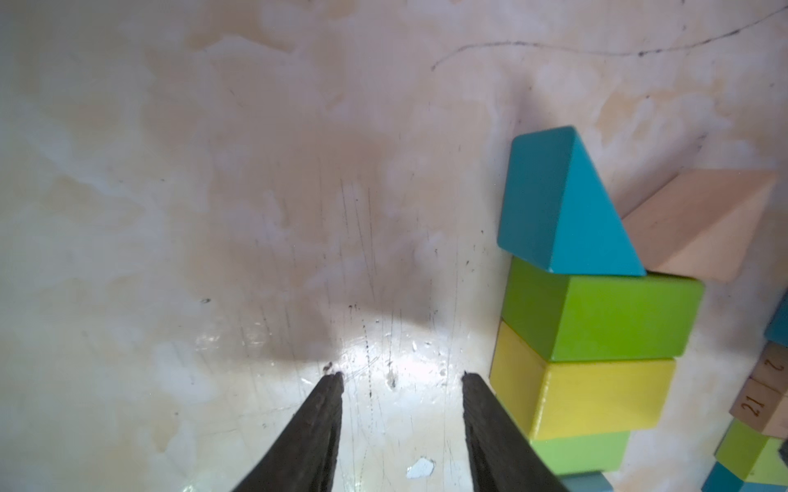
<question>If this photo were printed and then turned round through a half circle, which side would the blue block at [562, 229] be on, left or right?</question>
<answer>left</answer>
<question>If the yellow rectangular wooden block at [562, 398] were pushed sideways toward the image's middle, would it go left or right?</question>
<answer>left</answer>
